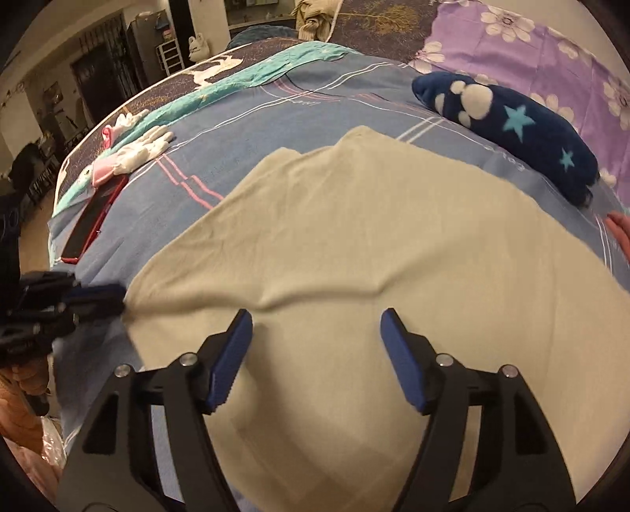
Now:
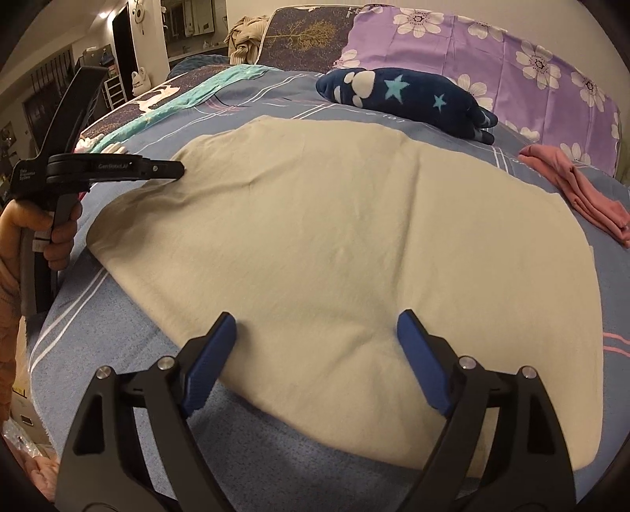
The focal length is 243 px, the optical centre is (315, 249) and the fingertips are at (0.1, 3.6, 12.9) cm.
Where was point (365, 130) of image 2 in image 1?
[502, 193]
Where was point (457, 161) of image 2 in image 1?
[584, 259]
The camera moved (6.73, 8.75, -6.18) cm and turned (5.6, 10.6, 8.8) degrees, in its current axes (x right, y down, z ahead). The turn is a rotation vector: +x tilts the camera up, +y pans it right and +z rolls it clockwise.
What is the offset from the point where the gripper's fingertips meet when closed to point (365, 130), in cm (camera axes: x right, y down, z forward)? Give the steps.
In image 1: (502, 193)
Lens distortion: significant, but it mostly cancels in the depth
Corrected for the turn = (502, 193) rotated by (-5.6, -10.6, -8.8) degrees = (429, 201)
Disparity in y = 201 − 130 = 71 px
Pixels from centre = 201 − 249 = -48 px
Depth = (focal length × move down − pixels from centre × move ahead) / disparity = (243 × 8.75 − (-48) × (-6.18)) / 71 = (2126.25 − 296.64) / 71 = 1829.61 / 71 = 25.8 cm
Right of the camera ≈ 5.9 cm
Down from the camera ≈ -14.1 cm
From the fingertips = (right, down, depth) − fingertips = (5.9, -14.1, 25.8) − (0.1, 3.6, 12.9) = (5.8, -17.7, 12.9) cm
Would closing now pinch that exact spot? no
